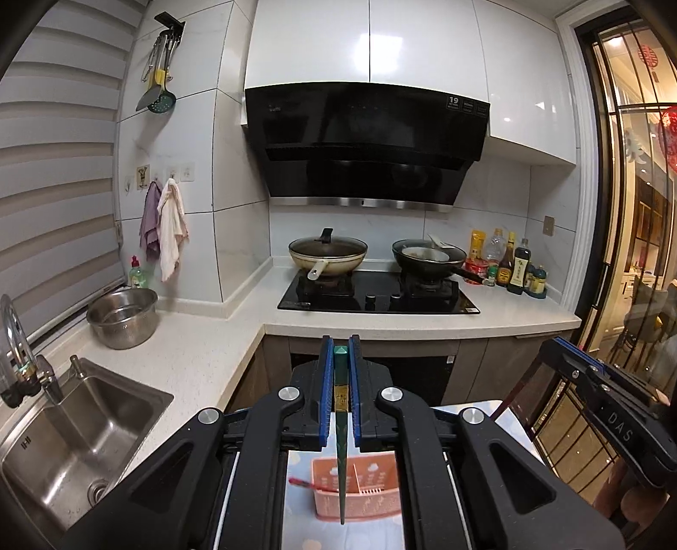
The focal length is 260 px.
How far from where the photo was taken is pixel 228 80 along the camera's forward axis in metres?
0.637

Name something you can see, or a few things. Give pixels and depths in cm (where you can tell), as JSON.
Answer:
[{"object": "steel sink", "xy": [79, 432]}, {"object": "black hob", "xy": [378, 296], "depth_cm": 102.4}, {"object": "red chopstick", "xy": [308, 483], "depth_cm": 23.7}, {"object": "lidded wok", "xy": [328, 253], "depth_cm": 99.0}, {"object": "pink slotted utensil basket", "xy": [374, 496], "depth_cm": 25.0}, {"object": "black pan", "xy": [430, 257]}]

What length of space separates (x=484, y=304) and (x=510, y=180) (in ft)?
2.483

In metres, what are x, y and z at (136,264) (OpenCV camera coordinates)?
(-0.727, -0.036, 0.740)

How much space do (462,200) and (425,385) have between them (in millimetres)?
924

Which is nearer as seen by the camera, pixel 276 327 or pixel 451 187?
pixel 276 327

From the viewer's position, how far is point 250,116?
31.21 inches

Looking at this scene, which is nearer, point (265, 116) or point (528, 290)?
point (265, 116)

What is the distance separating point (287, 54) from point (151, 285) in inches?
39.11

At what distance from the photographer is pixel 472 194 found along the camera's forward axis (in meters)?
1.205

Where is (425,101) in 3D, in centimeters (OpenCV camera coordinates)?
(29.8, -59.6, 72.7)

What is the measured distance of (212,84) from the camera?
58.1 centimetres

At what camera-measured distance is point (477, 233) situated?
48.61 inches

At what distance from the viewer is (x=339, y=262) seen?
3.142 ft

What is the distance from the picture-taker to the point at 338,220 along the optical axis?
1.287 m

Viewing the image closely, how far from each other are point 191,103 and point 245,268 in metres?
0.665

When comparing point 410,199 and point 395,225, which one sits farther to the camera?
point 395,225

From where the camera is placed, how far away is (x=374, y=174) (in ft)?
3.531
